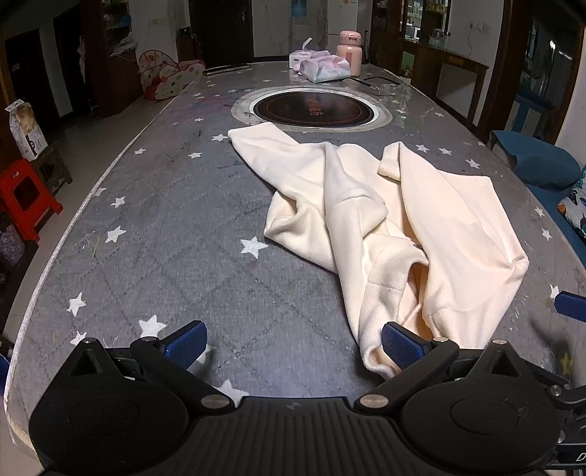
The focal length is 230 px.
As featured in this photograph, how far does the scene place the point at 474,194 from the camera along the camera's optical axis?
0.681 ft

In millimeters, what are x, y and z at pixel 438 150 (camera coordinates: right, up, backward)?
(238, 144, -285)

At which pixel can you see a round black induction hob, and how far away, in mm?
[313, 108], 361 mm

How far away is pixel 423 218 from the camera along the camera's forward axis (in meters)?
0.172

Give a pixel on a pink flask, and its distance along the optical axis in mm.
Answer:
(349, 51), 475 mm

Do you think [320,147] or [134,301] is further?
[320,147]

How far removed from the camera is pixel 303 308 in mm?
147

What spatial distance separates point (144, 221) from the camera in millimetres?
191

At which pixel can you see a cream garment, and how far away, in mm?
(388, 227), 167 mm

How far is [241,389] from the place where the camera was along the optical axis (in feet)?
0.374

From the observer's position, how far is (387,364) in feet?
0.371

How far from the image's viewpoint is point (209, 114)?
1.148ft

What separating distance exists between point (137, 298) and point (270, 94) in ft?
1.481

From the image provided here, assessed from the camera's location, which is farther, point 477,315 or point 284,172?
point 284,172

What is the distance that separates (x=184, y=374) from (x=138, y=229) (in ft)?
0.568

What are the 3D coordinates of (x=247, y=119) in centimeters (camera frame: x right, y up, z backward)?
(-6.6, 19.5, -32.6)

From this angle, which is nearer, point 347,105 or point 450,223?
point 450,223

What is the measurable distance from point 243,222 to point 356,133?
22.6cm

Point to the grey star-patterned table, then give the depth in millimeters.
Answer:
(164, 227), 186 millimeters

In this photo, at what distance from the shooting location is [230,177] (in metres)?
0.232

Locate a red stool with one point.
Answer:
(26,197)

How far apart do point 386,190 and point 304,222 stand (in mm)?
104
